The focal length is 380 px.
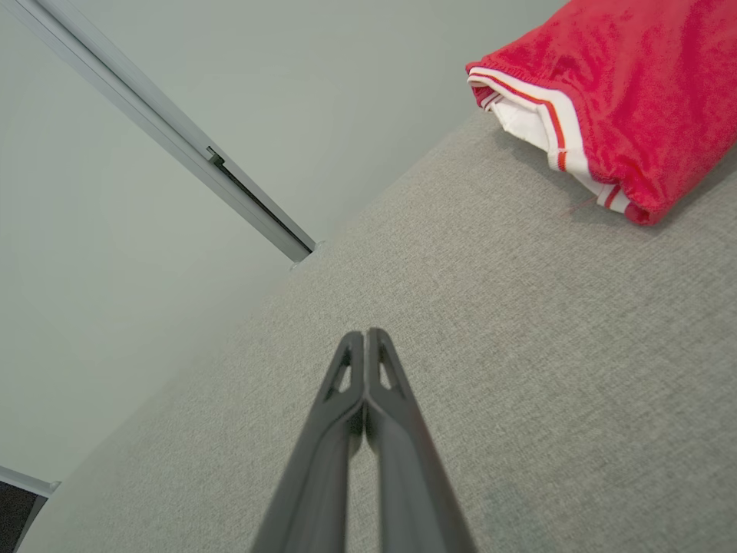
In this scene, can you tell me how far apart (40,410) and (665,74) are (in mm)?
1278

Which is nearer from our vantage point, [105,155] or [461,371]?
[461,371]

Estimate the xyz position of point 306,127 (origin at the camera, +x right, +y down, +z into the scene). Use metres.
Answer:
(-0.114, -0.270, 0.710)

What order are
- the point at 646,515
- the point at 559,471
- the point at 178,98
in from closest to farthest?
the point at 646,515 → the point at 559,471 → the point at 178,98

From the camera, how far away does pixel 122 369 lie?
0.879m

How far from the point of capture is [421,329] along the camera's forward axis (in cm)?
23.1

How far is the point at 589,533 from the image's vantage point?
125 millimetres

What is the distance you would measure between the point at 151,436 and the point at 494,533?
0.377 m

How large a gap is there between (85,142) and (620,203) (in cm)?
78.5

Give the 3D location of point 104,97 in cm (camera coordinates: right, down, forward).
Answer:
(-43.5, -29.3, 62.5)

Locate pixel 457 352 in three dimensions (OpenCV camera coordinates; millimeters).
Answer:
(47, 41, 204)

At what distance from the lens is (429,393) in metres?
0.197

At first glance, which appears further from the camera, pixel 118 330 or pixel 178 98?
pixel 118 330

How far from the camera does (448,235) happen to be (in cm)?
28.1

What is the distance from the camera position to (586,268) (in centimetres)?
19.2

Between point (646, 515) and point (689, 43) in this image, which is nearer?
point (646, 515)

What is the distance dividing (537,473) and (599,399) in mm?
38

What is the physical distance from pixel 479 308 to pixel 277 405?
0.523 ft

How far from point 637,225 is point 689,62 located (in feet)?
0.259

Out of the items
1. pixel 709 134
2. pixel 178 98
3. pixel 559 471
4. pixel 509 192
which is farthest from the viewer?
pixel 178 98

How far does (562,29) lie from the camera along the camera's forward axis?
0.258m

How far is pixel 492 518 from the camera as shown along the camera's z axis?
144mm

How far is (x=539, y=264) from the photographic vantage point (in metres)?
0.211
